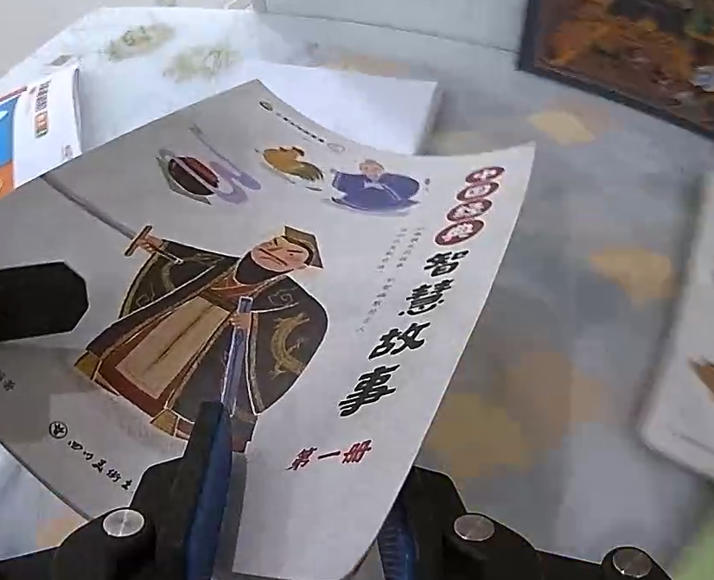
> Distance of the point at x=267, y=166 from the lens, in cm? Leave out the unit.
21.8
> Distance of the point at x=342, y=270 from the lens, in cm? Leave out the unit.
17.3
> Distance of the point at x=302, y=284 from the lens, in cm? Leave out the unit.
16.8
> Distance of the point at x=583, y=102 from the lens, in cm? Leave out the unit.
39.8
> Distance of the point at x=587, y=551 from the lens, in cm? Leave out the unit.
19.5
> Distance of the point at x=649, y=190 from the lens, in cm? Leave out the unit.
33.0
